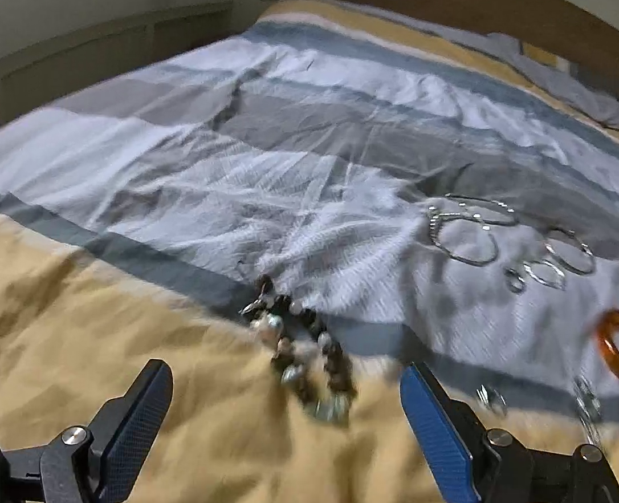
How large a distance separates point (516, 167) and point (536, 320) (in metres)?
0.274

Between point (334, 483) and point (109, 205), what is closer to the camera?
point (334, 483)

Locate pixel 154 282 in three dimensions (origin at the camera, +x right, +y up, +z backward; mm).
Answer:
(-96, -18, -202)

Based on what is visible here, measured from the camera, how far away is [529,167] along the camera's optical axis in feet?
1.370

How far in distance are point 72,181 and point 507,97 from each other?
989 millimetres

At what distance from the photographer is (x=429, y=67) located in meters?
0.865

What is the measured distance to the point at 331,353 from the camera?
18.0 centimetres

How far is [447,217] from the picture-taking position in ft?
0.975

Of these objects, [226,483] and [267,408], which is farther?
[267,408]

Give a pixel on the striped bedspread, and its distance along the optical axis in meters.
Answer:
[222,156], 0.325 meters

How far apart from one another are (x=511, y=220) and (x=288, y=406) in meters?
0.279

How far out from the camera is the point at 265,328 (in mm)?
188

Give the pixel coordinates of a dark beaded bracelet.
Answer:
(303, 355)

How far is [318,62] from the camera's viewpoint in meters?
0.697

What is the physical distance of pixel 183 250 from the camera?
22.3 centimetres

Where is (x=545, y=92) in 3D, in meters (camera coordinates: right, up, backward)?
(0.929, 0.630, -1.047)

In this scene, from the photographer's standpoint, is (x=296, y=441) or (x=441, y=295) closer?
(x=296, y=441)

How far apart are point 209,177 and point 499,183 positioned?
0.316 metres

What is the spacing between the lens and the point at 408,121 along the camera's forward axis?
0.461 m
